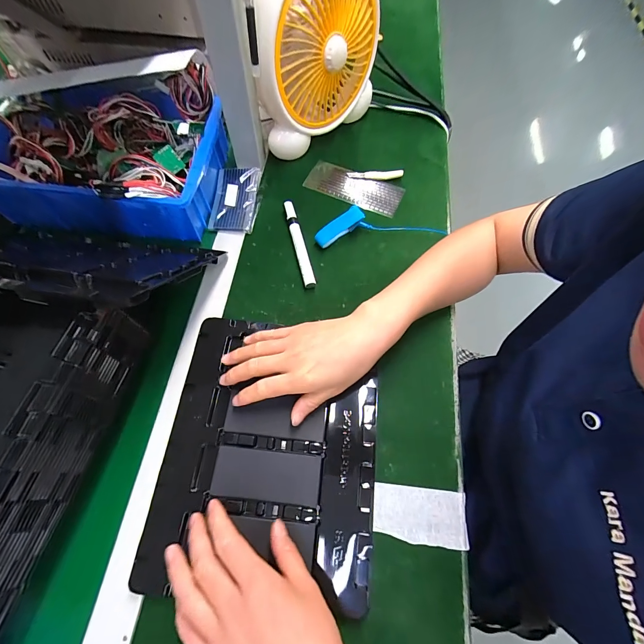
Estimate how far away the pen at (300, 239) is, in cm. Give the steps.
Edges: (287, 200), (311, 288)
Physical size across the view: about 12.8 cm
Size in the image = sqrt((311 - 287)^2 + (288 - 200)^2) = 91 px
Focal length: about 320 px
Distance = focal length * physical size / size in the image = 320 * 12.8 / 91 = 45.0 cm
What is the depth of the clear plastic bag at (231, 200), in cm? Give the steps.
Edges: (243, 168), (229, 231)
Physical size across the view: about 9.5 cm
Size in the image = sqrt((243 - 229)^2 + (231 - 168)^2) = 65 px
Distance = focal length * physical size / size in the image = 320 * 9.5 / 65 = 46.8 cm
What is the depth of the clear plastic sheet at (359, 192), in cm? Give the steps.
Edges: (308, 174), (399, 203)
Physical size across the view: about 15.3 cm
Size in the image = sqrt((399 - 308)^2 + (203 - 174)^2) = 96 px
Distance = focal length * physical size / size in the image = 320 * 15.3 / 96 = 51.0 cm
